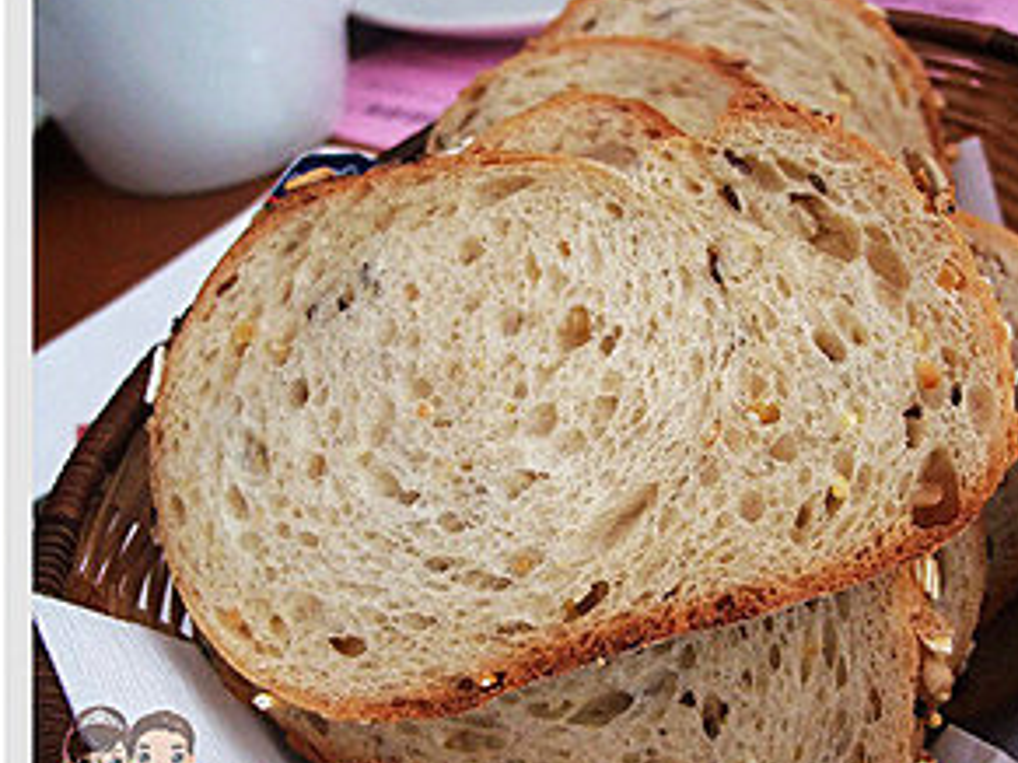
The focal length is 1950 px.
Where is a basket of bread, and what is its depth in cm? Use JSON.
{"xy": [648, 495], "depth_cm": 32.6}
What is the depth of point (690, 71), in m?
0.381
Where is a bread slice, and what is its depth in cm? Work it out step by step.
Pixel: (571, 411)
Edge pixels: (159, 509), (991, 313)
Size in pixels = sqrt((991 - 159)^2 + (509 - 313)^2) = 855 px
Actual size: about 14.5 cm
Distance from the camera = focal length * actual size / size in pixels = 1950 * 14.5 / 855 = 33.1 cm
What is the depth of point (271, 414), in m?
0.340
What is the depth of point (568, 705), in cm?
33.6
